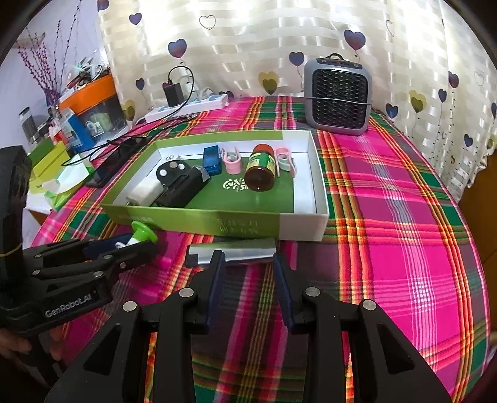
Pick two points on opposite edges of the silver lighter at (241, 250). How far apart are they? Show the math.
True size ≈ 7.4 cm
Endpoints: (186, 256), (275, 247)
Apparent size = √((275 − 186)² + (256 − 247)²) = 89 px
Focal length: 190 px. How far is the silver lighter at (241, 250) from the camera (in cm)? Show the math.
Depth = focal length × true size / apparent size = 190 × 7.4 / 89 = 15.8 cm
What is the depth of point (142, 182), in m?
0.216
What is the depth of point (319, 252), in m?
0.150
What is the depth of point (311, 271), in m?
0.140
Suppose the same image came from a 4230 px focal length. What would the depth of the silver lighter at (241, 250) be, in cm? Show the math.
Depth = focal length × true size / apparent size = 4230 × 7.4 / 89 = 351.7 cm
